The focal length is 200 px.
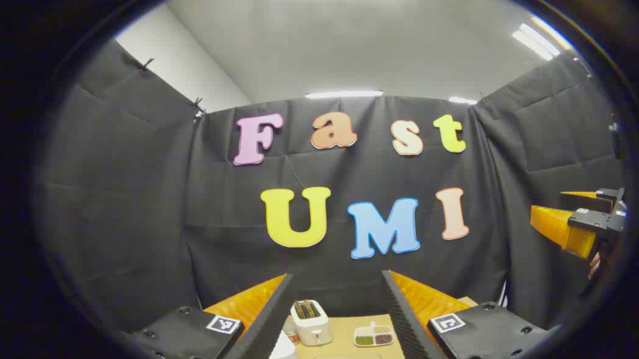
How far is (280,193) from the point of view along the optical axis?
100.6 centimetres

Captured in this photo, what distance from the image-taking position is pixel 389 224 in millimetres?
920

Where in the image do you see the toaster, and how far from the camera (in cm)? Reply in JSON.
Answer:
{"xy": [310, 322], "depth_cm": 56.6}

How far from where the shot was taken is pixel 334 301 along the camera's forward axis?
0.863m

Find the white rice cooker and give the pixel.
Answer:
(280,358)

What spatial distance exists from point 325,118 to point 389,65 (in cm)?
188.6

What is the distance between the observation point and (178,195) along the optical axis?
97.7cm

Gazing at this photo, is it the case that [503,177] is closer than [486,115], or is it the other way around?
[503,177]

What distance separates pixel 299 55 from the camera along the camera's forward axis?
213.2cm

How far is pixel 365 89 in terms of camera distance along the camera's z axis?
2.732m

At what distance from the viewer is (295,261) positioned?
0.922m

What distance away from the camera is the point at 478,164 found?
809mm

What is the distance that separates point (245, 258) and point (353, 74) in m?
2.833

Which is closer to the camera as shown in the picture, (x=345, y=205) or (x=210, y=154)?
(x=345, y=205)

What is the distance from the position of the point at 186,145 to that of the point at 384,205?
1.339 m

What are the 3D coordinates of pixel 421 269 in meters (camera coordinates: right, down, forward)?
(0.532, 0.543, 0.829)

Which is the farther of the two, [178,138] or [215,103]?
[215,103]

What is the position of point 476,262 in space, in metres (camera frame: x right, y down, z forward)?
(0.799, 0.482, 0.674)

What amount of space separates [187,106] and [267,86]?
199.7 cm
